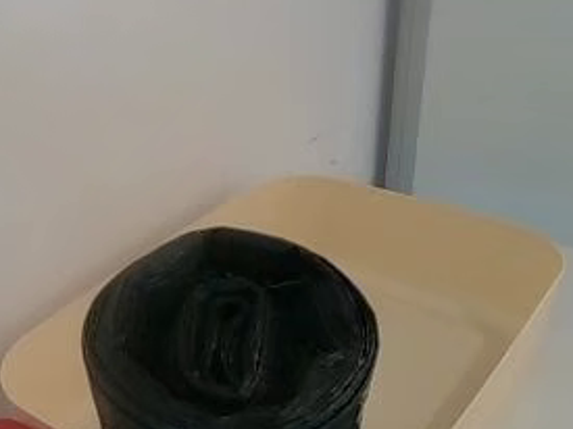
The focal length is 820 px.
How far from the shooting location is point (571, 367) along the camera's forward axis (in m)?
0.649

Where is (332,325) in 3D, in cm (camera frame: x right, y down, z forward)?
(0.7, 1.8, 12.9)

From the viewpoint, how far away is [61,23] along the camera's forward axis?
1.623 ft

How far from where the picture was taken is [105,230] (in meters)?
0.573

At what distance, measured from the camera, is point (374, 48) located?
907 millimetres

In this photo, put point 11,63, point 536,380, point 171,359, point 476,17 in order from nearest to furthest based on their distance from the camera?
point 171,359 < point 11,63 < point 536,380 < point 476,17

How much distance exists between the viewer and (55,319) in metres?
0.524

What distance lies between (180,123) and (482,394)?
292 mm

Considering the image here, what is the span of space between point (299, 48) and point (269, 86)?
0.055 metres

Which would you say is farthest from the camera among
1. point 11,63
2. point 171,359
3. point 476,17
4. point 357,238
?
point 476,17

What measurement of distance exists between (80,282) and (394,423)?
0.796 feet

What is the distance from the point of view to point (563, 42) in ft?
2.837

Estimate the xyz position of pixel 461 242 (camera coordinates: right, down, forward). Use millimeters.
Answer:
(146, 25, 705)

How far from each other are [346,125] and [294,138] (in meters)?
0.113

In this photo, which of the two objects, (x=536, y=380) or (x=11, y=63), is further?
(x=536, y=380)

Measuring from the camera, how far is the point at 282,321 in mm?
129

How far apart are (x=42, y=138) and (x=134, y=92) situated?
0.090 meters

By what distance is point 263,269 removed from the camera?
0.136 metres

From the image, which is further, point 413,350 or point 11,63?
point 413,350

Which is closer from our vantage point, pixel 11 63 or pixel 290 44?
pixel 11 63

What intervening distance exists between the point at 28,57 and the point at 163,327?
38.8cm

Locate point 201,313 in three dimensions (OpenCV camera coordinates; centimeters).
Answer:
(-1.4, 1.6, 13.0)

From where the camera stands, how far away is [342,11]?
2.683 ft
